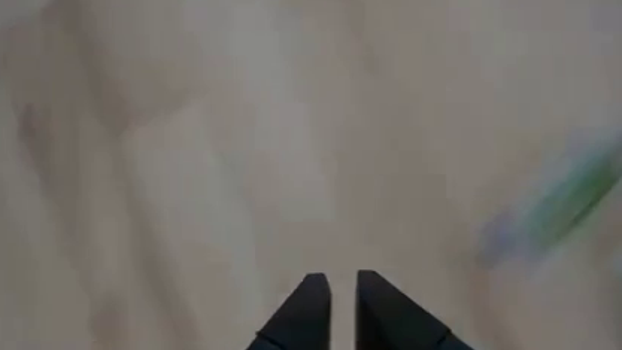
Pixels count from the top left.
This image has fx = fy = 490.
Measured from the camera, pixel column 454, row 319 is 21.4 cm away.
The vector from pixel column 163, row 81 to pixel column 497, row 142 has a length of 15.6 cm.
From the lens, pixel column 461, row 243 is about 21.5 cm away.
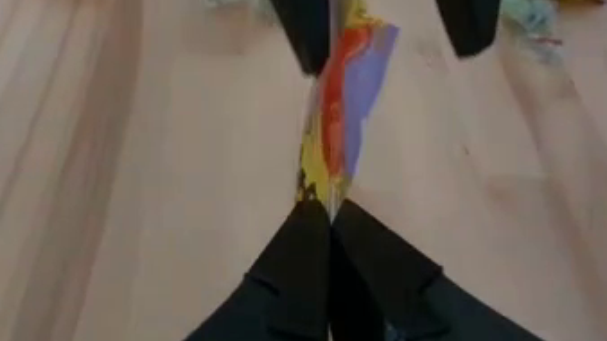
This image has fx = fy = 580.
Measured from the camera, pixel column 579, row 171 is 36.0 cm away.
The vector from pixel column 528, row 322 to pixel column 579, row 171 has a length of 11.8 cm.
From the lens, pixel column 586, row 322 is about 29.3 cm away.
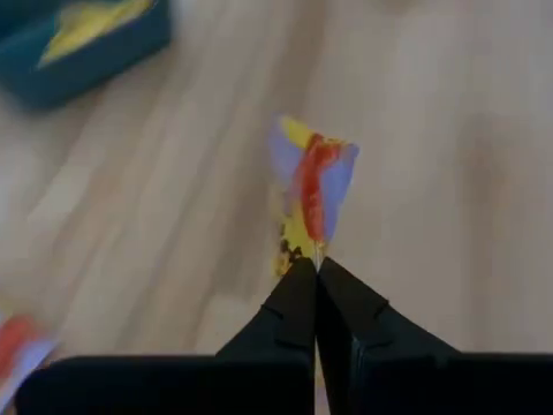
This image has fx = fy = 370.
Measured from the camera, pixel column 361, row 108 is 26.2 cm away.
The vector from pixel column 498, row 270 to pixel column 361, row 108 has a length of 13.4 cm.
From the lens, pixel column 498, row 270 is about 20.6 cm away.
